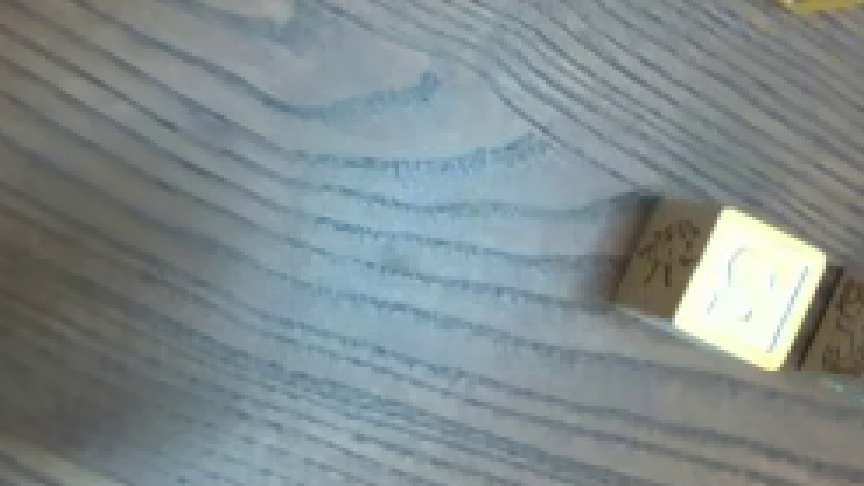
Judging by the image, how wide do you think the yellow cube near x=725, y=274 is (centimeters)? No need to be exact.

4 centimeters

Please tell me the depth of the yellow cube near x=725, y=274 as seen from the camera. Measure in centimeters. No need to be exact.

26 centimeters

